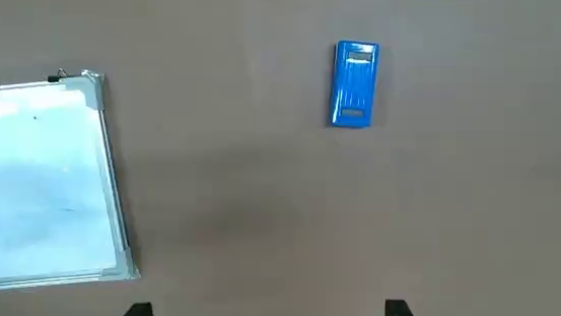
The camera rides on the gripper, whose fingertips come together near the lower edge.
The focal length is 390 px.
the blue eraser lateral side vs the fingertips: right
remaining gripper advance to the blue eraser: 366 mm
Tool tip up/down in camera frame to the blue eraser: up
